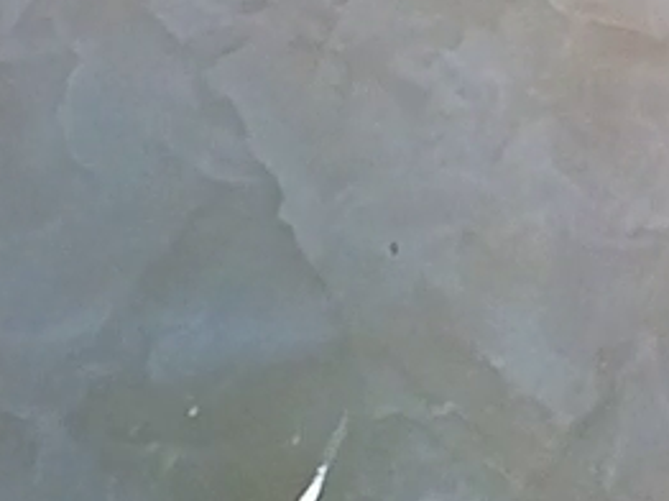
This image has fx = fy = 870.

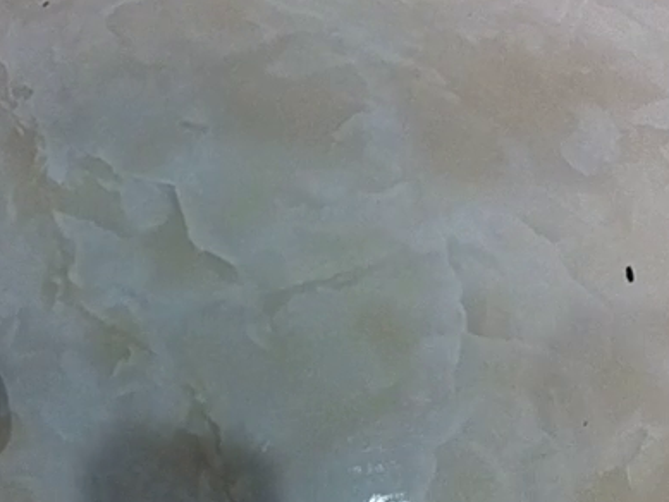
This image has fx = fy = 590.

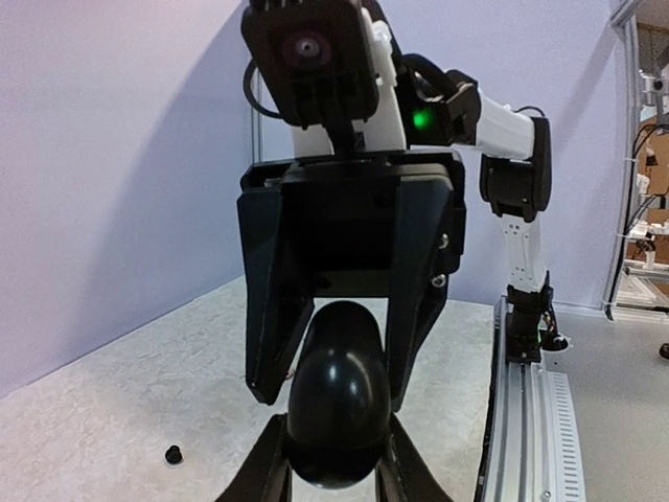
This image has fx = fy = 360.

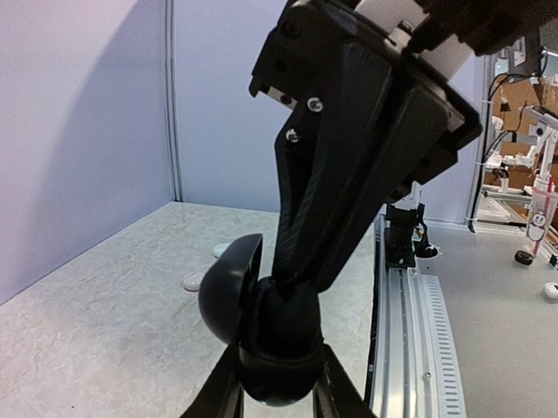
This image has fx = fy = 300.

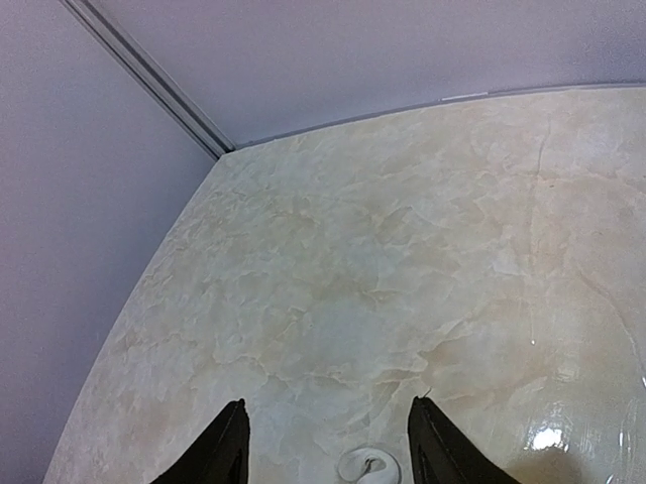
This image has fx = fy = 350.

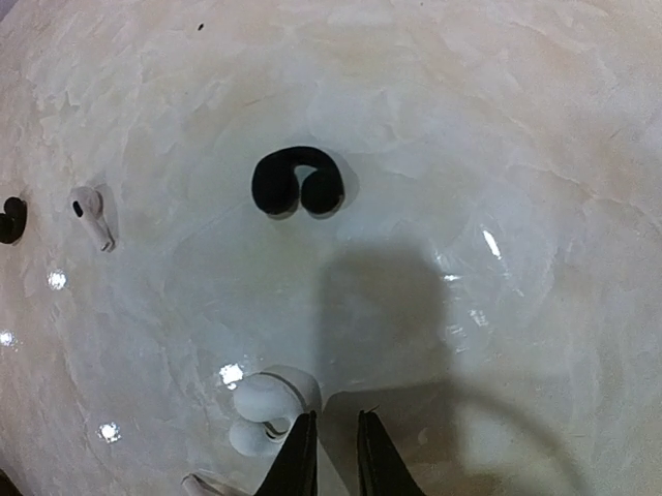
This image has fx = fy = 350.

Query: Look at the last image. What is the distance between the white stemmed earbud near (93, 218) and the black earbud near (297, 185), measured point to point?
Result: approx. 8.7 cm
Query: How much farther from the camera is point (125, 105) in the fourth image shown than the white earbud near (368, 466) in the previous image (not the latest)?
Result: 65.2 cm
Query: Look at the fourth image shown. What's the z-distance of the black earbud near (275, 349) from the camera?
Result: approx. 7.3 cm
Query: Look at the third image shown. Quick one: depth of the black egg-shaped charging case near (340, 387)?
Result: approx. 7.3 cm
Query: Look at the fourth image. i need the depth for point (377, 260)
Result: approx. 65.4 cm
